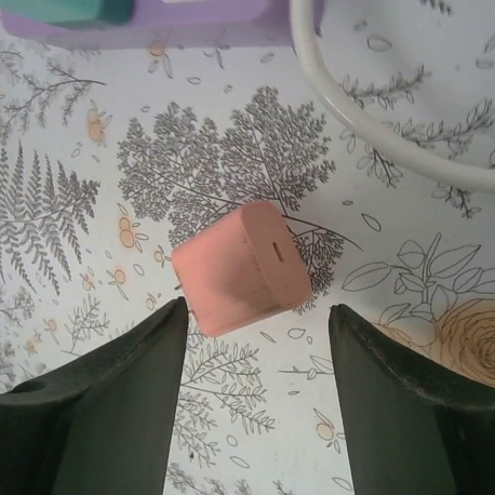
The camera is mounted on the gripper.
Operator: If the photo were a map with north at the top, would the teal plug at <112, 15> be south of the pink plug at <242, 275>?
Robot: no
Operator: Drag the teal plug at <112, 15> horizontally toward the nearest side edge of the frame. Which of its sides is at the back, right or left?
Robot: right
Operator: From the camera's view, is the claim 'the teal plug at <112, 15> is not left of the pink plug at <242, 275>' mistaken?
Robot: yes
